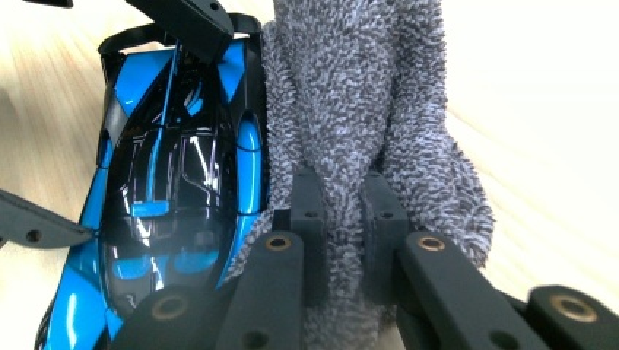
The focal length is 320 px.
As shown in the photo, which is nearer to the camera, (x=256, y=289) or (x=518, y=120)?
(x=256, y=289)

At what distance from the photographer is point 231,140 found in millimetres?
110

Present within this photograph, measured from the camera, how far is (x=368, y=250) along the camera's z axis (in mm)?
73

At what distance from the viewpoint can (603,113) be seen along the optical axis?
0.431 ft

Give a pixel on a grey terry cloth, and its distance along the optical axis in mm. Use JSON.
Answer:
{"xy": [365, 94], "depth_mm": 82}

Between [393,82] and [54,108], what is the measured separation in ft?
0.565

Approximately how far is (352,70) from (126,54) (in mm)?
106

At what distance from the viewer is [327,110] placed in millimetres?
82

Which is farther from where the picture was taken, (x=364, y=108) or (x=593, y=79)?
(x=593, y=79)

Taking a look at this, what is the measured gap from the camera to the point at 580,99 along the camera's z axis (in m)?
0.135

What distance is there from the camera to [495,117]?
0.136 metres

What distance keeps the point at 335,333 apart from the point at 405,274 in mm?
23

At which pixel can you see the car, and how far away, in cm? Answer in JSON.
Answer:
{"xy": [174, 175], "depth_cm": 10.2}

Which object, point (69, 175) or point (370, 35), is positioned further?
point (69, 175)

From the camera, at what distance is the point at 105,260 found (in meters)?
0.096

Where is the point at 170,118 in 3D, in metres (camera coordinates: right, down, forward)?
(-0.049, -0.020, 0.112)

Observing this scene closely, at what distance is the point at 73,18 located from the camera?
0.197 m

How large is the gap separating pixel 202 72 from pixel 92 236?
7.0cm

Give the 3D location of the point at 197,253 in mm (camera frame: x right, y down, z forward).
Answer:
(-33, 23, 94)
